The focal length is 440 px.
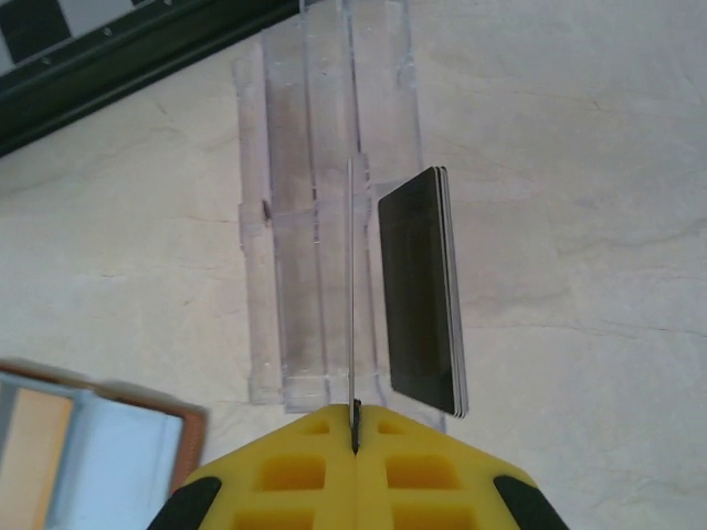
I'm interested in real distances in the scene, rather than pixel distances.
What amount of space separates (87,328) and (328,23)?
0.826ft

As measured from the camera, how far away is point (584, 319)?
253mm

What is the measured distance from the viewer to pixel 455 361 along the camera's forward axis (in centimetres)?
14.3

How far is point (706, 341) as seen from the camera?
24.6 cm

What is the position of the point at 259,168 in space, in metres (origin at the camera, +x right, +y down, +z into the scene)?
(-0.057, -0.062, 0.276)

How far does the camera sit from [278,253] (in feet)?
0.89

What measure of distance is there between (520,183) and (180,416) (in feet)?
0.82

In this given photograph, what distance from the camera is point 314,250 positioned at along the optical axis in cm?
26.8

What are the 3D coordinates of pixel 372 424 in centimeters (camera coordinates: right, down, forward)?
(0.5, 2.9, 8.0)

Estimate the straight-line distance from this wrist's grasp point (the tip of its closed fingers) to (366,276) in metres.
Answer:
0.17

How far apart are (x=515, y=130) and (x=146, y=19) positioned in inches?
8.95

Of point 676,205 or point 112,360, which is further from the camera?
point 112,360

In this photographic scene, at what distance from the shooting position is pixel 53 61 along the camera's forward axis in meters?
0.25

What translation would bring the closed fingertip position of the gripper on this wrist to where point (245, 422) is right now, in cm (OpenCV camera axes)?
(-6.5, 6.1, 17.3)

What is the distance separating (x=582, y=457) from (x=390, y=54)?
269 millimetres

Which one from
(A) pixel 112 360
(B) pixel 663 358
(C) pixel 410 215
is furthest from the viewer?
(A) pixel 112 360

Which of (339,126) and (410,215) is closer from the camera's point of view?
(410,215)

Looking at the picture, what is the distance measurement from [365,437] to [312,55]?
26.3 centimetres

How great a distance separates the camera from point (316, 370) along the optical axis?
0.26m

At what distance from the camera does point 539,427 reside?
0.25 meters

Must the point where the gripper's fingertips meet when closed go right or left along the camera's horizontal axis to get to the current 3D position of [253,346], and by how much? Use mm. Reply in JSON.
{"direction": "left", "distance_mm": 60}

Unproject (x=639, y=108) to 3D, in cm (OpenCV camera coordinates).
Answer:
(17.5, -9.5, 25.8)

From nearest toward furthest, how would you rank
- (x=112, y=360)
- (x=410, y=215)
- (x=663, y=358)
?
(x=410, y=215) < (x=663, y=358) < (x=112, y=360)

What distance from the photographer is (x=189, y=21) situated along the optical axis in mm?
257

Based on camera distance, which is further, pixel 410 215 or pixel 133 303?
pixel 133 303

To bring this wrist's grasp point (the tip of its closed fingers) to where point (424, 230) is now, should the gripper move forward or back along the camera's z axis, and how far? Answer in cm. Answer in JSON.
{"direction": "forward", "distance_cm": 6.4}

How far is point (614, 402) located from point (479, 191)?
5.71 inches
